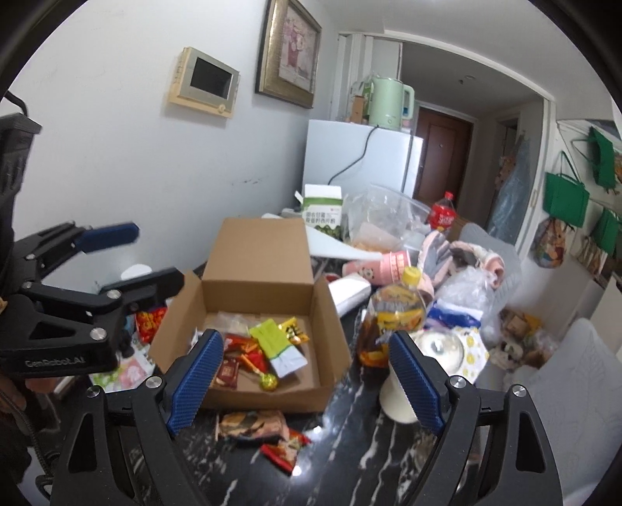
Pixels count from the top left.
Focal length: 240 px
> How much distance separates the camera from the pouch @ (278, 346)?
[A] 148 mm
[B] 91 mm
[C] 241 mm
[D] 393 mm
[D]
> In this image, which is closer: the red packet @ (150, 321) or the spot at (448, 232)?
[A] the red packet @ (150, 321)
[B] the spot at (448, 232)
[A]
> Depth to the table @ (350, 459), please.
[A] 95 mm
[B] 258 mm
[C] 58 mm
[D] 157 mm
[B]
